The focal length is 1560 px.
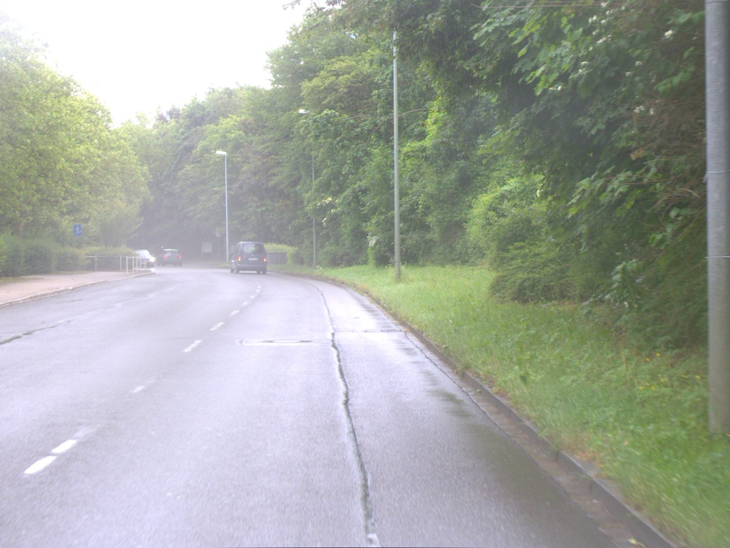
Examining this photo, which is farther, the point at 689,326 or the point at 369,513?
the point at 689,326

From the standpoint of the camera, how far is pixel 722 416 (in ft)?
32.6

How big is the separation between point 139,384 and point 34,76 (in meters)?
41.0

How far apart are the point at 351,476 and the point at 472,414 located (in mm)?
3571

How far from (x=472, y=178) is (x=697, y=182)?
151 feet

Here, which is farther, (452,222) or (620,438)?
(452,222)

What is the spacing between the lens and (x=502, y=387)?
15395 mm

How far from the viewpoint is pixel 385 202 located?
222 ft

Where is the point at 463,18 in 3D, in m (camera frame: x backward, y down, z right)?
(-18.07, -2.93, 1.13)

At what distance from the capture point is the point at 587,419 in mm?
11481

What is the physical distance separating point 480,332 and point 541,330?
79.5 inches

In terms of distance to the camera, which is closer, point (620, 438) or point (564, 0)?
point (620, 438)

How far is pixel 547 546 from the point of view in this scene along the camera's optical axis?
788 centimetres

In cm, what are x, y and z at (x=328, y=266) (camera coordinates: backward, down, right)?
(-7866, -37, -183)

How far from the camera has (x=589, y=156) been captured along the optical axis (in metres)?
21.0

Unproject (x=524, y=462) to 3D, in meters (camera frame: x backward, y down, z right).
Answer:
(-10.89, 1.30, 1.11)

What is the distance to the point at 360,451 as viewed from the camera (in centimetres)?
1129

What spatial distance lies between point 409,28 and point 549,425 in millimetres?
7881

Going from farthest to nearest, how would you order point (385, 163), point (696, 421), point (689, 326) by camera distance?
1. point (385, 163)
2. point (689, 326)
3. point (696, 421)

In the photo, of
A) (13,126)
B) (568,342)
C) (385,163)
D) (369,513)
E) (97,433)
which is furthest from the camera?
(385,163)

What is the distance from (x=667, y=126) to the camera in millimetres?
14666

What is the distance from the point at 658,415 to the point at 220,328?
630 inches

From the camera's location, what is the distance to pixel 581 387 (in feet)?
42.8
